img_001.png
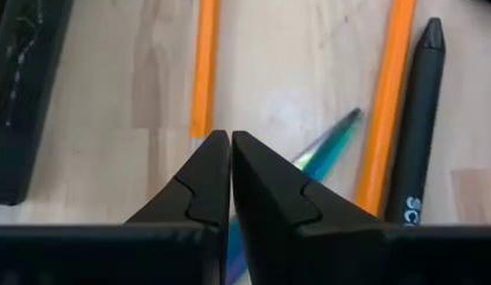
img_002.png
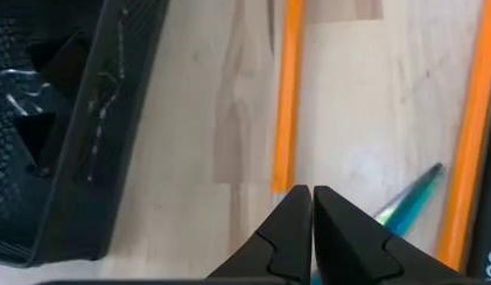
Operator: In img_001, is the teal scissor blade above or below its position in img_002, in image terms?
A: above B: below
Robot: A
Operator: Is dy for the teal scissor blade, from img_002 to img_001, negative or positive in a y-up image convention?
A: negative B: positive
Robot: B
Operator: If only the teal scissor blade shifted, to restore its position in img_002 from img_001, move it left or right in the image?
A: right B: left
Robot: A
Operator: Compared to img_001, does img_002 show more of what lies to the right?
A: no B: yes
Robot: A
